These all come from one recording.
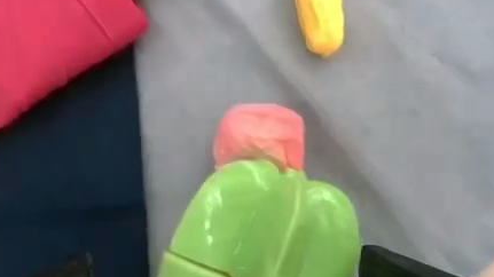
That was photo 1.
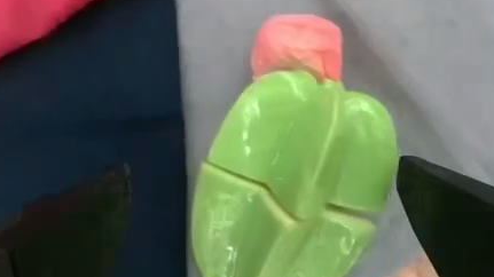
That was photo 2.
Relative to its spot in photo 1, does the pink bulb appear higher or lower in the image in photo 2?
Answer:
higher
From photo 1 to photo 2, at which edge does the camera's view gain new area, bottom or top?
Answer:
bottom
